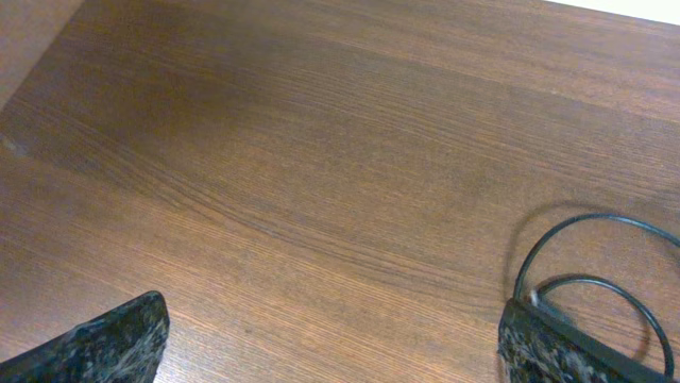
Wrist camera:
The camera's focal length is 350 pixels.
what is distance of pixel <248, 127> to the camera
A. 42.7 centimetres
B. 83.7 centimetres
A.
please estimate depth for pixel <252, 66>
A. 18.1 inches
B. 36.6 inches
A.
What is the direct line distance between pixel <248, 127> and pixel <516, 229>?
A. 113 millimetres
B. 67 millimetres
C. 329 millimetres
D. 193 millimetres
C.
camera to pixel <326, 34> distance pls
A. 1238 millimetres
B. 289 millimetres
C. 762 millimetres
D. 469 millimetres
D.
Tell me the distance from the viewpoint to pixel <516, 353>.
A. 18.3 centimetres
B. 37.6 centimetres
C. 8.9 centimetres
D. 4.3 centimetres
C.
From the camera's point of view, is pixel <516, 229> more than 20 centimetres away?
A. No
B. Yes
B.
